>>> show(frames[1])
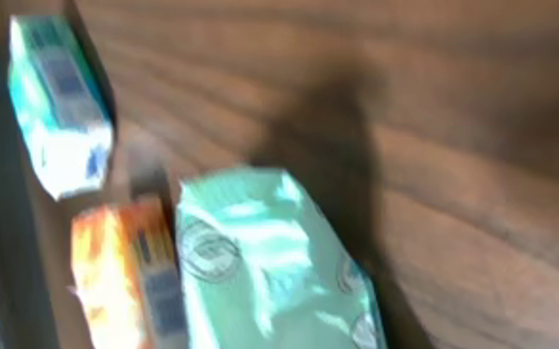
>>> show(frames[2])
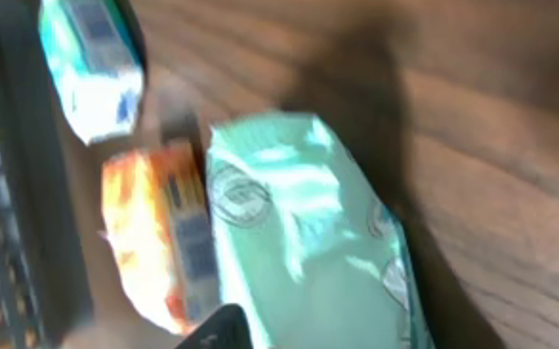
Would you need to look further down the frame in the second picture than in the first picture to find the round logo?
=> No
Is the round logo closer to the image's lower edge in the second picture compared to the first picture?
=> No
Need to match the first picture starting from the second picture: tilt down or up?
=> Up
